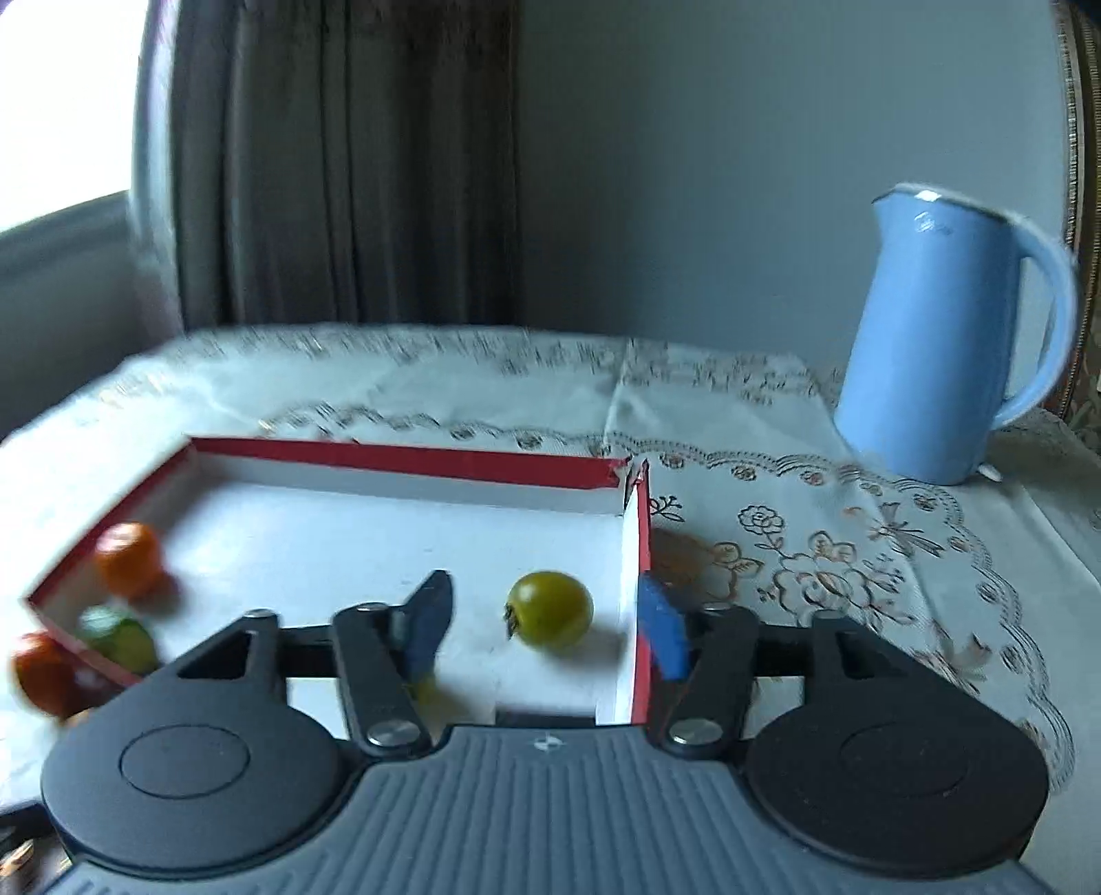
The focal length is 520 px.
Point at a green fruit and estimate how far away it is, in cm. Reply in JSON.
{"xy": [548, 610], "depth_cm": 20.5}
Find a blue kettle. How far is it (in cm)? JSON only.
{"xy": [923, 393], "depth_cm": 32.1}
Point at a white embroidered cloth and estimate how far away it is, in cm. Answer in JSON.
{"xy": [976, 576], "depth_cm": 24.1}
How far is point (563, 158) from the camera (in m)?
1.087
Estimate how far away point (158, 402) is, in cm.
44.8
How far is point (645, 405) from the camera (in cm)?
43.9
